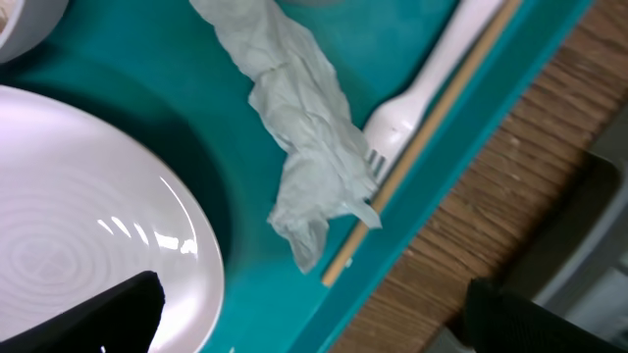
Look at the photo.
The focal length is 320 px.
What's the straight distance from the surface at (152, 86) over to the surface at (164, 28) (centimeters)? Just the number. 2.6
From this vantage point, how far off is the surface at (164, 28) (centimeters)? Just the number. 14.0
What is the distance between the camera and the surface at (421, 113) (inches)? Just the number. 6.5
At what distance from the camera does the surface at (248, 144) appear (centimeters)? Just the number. 16.5
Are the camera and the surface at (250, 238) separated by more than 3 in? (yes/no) yes
